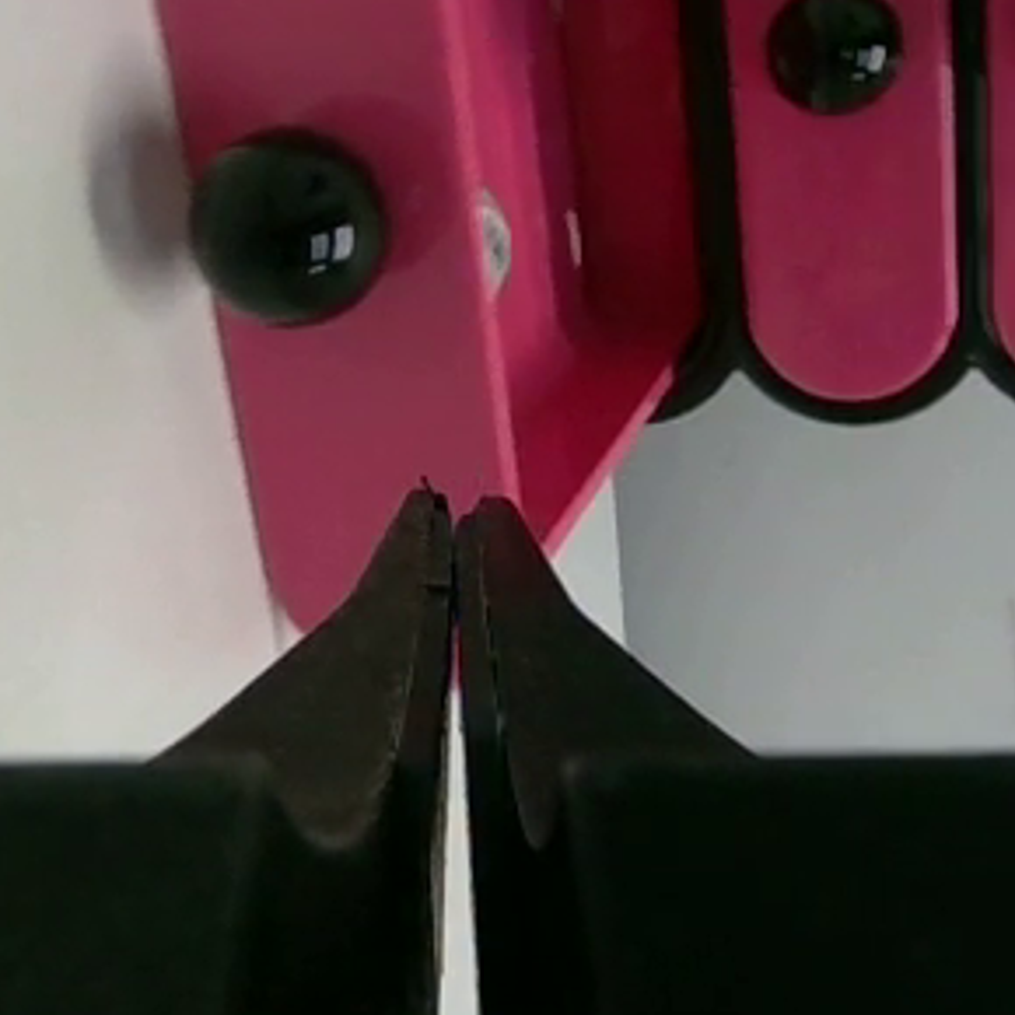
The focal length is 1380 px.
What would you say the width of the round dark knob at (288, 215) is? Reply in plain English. My estimate is 0.028 metres.
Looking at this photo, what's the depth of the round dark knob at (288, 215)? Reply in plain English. Roughly 0.198 metres.
